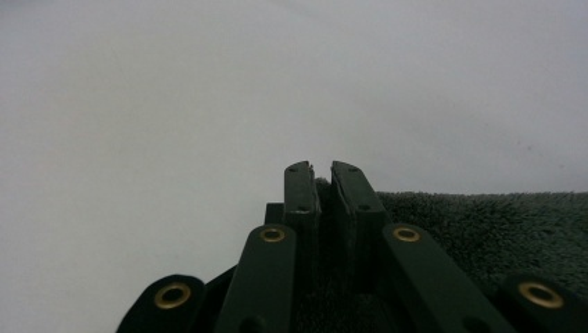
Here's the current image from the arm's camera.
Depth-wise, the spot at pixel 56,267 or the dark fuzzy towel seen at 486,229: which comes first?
The dark fuzzy towel seen at 486,229 is nearer.
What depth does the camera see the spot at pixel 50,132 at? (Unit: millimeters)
Close to 181 mm.
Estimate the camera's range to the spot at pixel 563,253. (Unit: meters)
Estimated at 0.091 m.
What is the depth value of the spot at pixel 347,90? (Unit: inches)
Around 7.1 in.
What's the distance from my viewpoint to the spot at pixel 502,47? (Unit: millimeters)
Maybe 188 mm.
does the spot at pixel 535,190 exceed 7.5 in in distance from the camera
no
